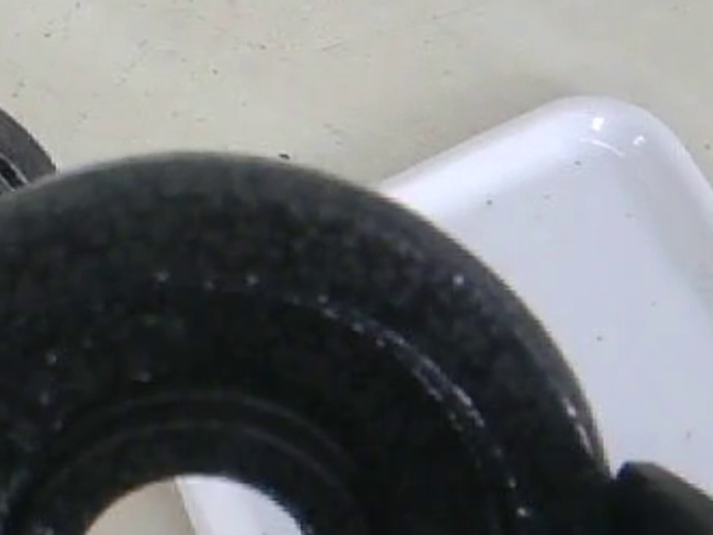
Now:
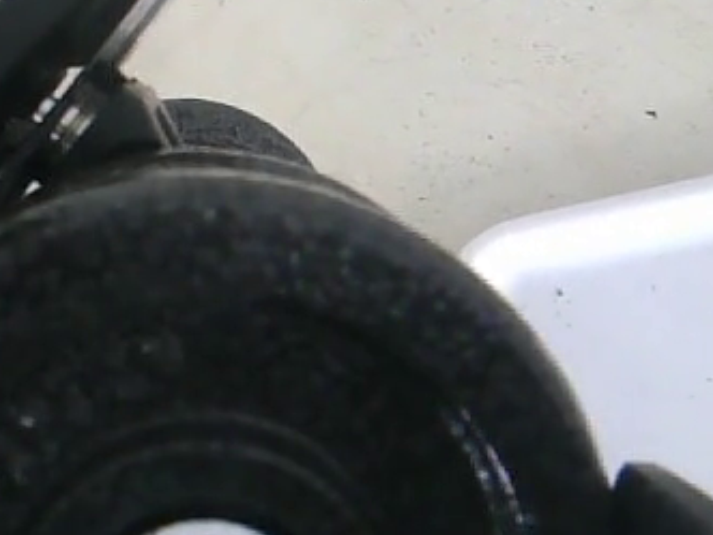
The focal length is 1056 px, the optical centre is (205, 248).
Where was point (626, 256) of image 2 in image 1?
hidden
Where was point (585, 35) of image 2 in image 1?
[215, 96]
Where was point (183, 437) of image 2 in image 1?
moved
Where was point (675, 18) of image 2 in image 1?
[286, 68]
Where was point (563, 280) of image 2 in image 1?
hidden
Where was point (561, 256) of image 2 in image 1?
hidden
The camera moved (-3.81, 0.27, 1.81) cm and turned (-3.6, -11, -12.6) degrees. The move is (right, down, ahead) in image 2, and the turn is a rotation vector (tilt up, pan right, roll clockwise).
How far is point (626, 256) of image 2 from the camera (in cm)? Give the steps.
In image 1: hidden, so can't triangulate
Depth by eye ≈ 34.5 cm
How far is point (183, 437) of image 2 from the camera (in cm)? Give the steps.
In image 1: it moved, so can't triangulate
Depth by eye ≈ 9.5 cm
